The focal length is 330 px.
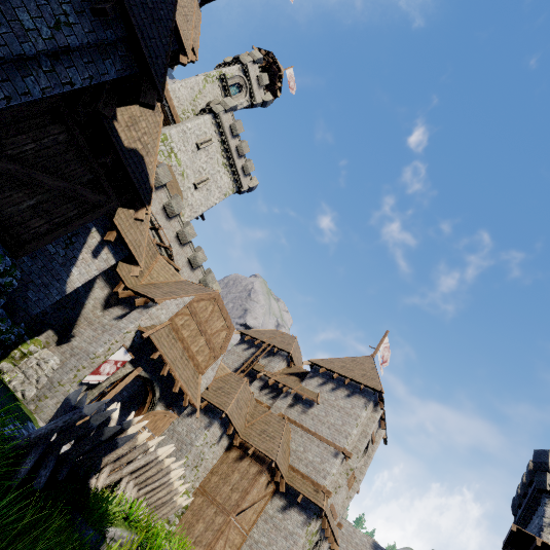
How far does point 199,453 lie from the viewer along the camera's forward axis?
20.1 metres

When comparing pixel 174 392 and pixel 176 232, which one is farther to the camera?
pixel 176 232

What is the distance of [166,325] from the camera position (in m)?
15.9

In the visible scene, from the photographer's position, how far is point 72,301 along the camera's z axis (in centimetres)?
1572

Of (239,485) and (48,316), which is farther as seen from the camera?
(239,485)

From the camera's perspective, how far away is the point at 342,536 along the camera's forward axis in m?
32.1

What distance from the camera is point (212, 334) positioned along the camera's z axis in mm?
18839

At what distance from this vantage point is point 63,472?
24.6 ft

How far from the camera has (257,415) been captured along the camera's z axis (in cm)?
2455

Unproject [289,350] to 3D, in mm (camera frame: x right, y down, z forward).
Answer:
(1446, 7092, 31200)

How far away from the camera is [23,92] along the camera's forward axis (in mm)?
5795

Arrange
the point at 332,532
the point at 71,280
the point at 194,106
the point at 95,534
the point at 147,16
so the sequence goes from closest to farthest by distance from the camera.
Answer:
the point at 147,16, the point at 95,534, the point at 71,280, the point at 332,532, the point at 194,106

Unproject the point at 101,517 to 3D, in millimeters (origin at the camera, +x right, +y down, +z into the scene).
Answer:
(-3948, 5546, 7799)

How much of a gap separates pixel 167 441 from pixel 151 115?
709 inches

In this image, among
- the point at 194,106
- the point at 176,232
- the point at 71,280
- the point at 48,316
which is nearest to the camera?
the point at 71,280

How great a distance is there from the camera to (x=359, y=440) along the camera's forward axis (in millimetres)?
24359

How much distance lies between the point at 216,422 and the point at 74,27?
786 inches

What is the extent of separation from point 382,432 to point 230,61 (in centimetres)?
4874

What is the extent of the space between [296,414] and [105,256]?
1931 cm

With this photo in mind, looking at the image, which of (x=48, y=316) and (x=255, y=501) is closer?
(x=48, y=316)

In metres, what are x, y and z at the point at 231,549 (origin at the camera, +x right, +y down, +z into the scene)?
(-2.46, 15.97, 19.45)

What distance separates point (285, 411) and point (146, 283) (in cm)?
1555

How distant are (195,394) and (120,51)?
15.7m
